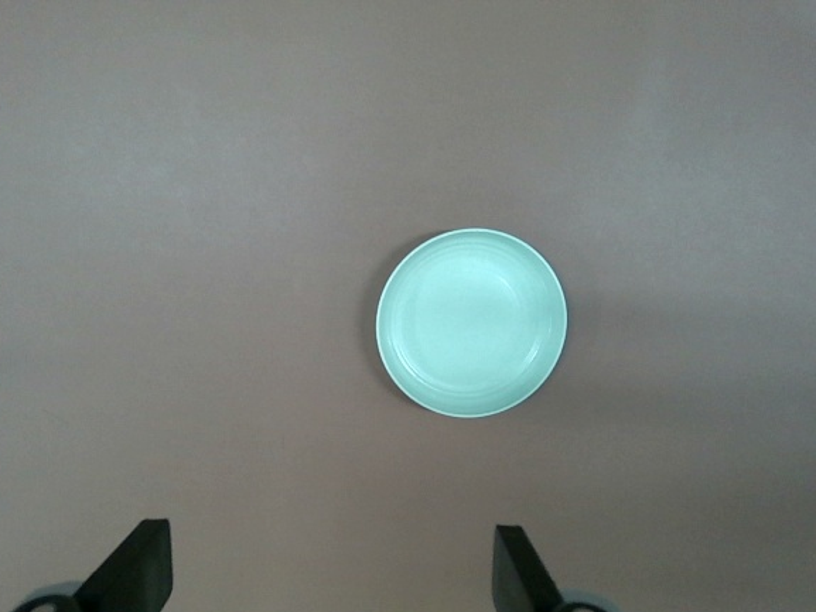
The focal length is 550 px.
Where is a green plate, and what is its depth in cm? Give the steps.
Location: (471, 317)
Edges: (376, 322), (566, 322)
Apparent span = 566 - 376 = 190 px
Actual span ≈ 19.8 cm
Distance = focal length × actual span / apparent span = 550 × 19.8 / 190 = 57.3 cm
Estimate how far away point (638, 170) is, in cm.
56.7
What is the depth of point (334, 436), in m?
0.620
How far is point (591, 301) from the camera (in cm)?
59.5
